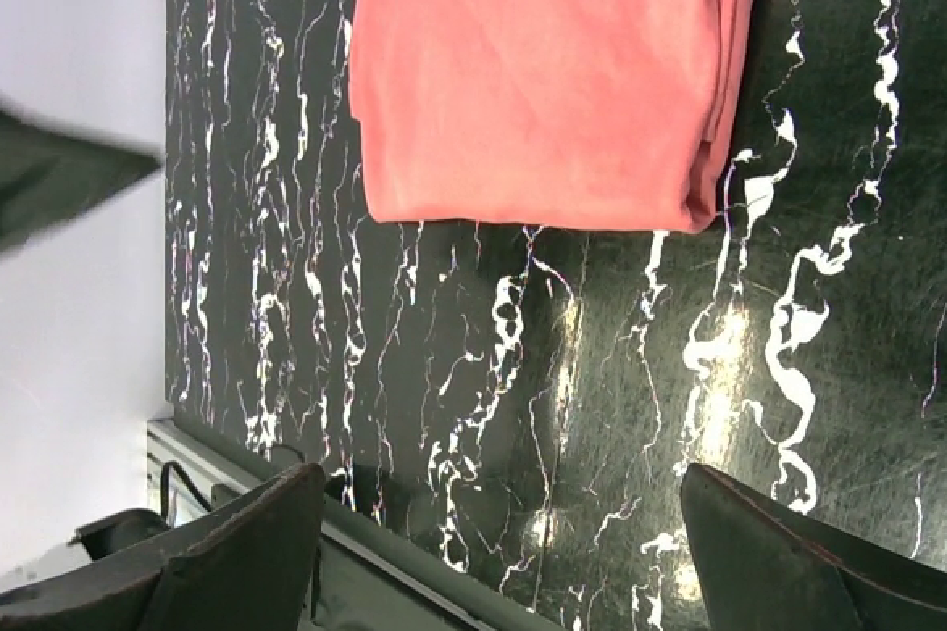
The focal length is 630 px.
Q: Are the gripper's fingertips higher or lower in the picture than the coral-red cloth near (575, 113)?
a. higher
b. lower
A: b.
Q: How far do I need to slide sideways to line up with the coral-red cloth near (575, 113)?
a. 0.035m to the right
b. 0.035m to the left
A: a.
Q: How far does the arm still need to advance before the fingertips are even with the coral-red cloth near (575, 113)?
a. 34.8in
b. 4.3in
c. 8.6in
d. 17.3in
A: c.
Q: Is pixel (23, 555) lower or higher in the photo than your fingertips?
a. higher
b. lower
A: b.
